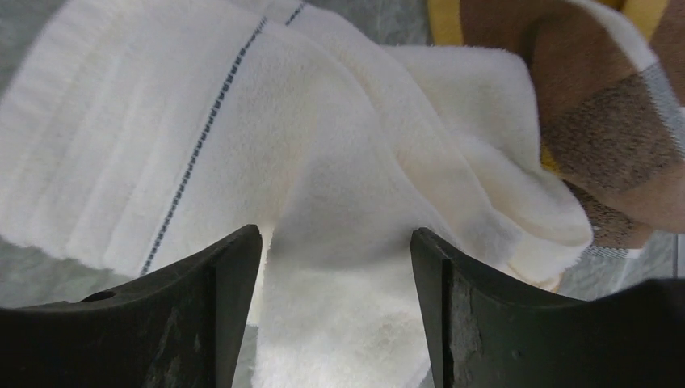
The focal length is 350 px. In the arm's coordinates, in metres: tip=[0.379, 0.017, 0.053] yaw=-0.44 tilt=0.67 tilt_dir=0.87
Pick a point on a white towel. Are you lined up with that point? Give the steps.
White towel: at (200, 120)
Going straight down, the gripper lands at: (335, 236)
Offset right in the picture ≈ -0.053 m
Offset up in the picture ≈ 0.048 m
Picture right, in the arm's axes = (cos(yaw), sin(yaw)) = (cos(-0.44), sin(-0.44)) = (0.905, -0.426)
Picture up, in the arm's axes = (-sin(yaw), cos(yaw)) = (0.426, 0.905)
Move = offset right × picture right + offset up × picture up = -0.053 × (0.905, -0.426) + 0.048 × (0.426, 0.905) = (-0.028, 0.066) m
New position = tip + move = (0.379, 0.017) + (-0.028, 0.066) = (0.351, 0.083) m
Distance to move = √((-0.028)² + 0.066²) = 0.072 m
Lined up (within 0.02 m)? 0.072 ≥ 0.02, so no
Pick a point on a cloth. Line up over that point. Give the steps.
Cloth: at (603, 60)
Going straight down, the gripper lands at: (335, 236)
Offset right in the picture ≈ 0.108 m
Offset up in the picture ≈ 0.072 m
Picture right, in the arm's axes = (cos(yaw), sin(yaw)) = (cos(-0.44), sin(-0.44)) = (0.905, -0.426)
Picture up, in the arm's axes = (-sin(yaw), cos(yaw)) = (0.426, 0.905)
Move = offset right × picture right + offset up × picture up = 0.108 × (0.905, -0.426) + 0.072 × (0.426, 0.905) = (0.128, 0.019) m
New position = tip + move = (0.379, 0.017) + (0.128, 0.019) = (0.507, 0.036) m
Distance to move = √(0.128² + 0.019²) = 0.129 m
Lined up to begin with (within 0.02 m)? 0.129 ≥ 0.02, so no
